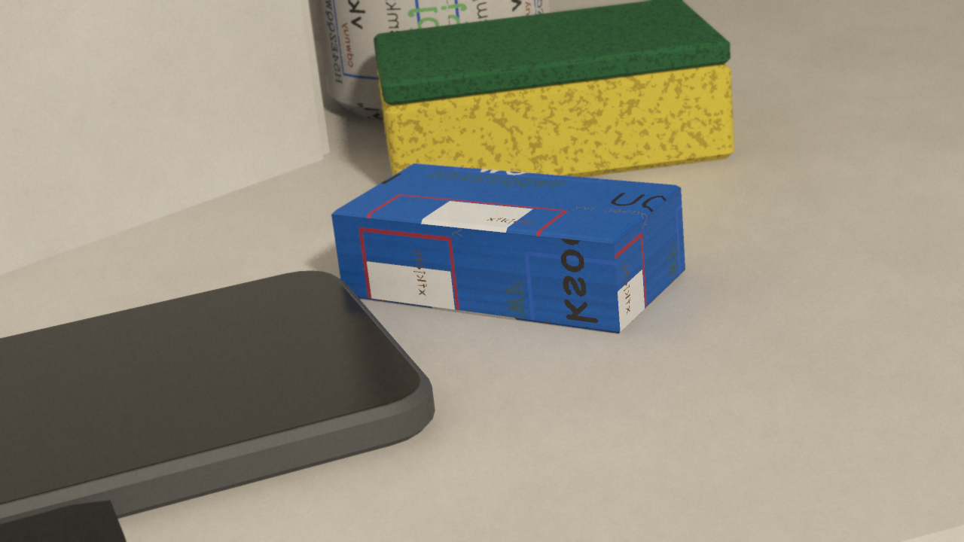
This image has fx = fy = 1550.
Prompt: Please tell me the depth of the point at [147, 524] as seen from the camera. Report lengths in cm.
Response: Maybe 26.1 cm.

Prompt: Given the box at pixel [513, 245] and the sponge at pixel [559, 91], return the one farther from the camera.
Response: My answer is the sponge.

Prompt: The box at pixel [513, 245] to the sponge at pixel [559, 91], how far in cm?
Response: Roughly 8.9 cm in a straight line.

Prompt: What depth would a depth sensor at the camera report for the point at [26, 73] in cm?
Response: Depth: 37.5 cm.

Prompt: How far apart are the point at [507, 275] and the point at [26, 73] in real space, point to point in cm?
Response: That's roughly 13.7 cm.

